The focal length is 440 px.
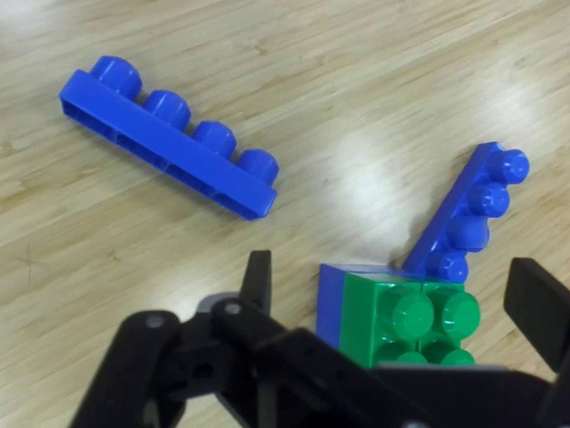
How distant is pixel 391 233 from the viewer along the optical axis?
0.33 metres

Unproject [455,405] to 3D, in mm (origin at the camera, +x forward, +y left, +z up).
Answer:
(83, -33, -38)

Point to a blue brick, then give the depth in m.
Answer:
(438, 235), 0.325 m

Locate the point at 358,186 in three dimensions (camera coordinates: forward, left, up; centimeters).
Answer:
(32.3, -5.5, 2.1)

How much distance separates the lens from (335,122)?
1.035 feet

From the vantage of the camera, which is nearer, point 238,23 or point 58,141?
point 58,141

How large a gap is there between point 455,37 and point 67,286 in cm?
33.4

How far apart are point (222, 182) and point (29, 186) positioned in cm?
10.9

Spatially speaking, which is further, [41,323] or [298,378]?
[41,323]

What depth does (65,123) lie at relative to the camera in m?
0.26

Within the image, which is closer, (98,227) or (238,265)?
(98,227)

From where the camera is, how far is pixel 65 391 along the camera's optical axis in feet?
0.87

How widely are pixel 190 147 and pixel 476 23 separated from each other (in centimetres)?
26.7

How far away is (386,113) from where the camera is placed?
32.8 cm

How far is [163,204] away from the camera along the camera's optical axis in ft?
0.92

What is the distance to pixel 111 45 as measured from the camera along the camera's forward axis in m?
0.27

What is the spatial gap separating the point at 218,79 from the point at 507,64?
25.0 centimetres

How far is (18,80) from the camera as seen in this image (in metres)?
0.25
